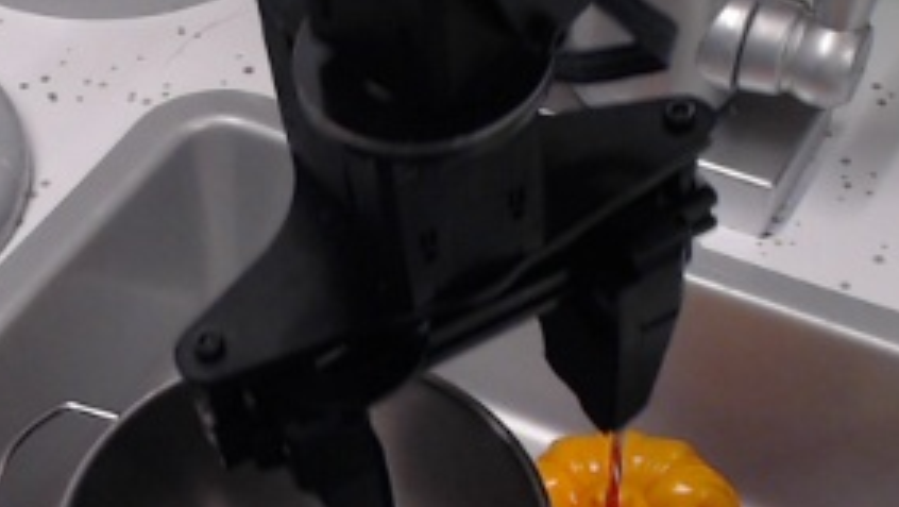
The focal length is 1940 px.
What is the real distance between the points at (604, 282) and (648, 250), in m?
0.010
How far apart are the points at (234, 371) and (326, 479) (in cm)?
3.2
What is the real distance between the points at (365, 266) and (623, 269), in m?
0.048
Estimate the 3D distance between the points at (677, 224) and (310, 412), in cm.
7.7
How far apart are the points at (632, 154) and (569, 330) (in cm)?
5.4
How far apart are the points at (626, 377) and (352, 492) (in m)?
0.058
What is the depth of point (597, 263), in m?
0.343
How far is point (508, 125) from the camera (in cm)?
28.4
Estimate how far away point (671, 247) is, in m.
0.339
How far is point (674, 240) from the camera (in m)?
0.339
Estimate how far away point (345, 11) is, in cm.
28.0
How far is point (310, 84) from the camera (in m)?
0.293
